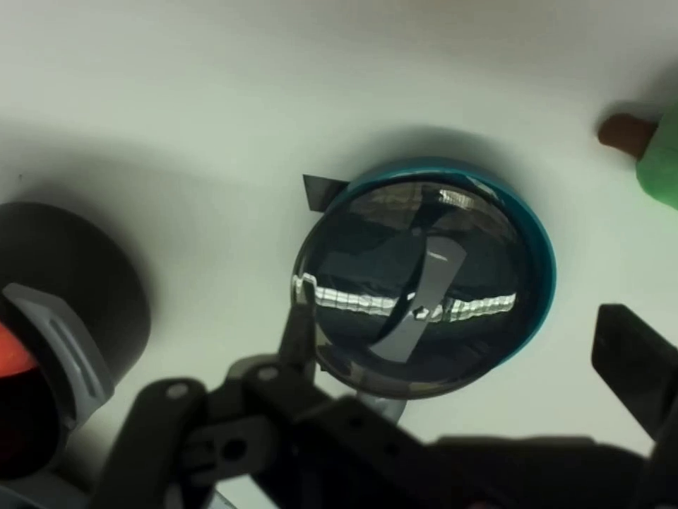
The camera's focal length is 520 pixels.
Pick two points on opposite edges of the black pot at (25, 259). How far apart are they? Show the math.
Real size ≈ 12.7 cm
Edge pixels: (24, 203), (24, 476)
Size in the image = 476 − 203 = 273 px
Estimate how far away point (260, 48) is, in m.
0.22
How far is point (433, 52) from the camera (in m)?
0.22
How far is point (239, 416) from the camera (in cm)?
11.2
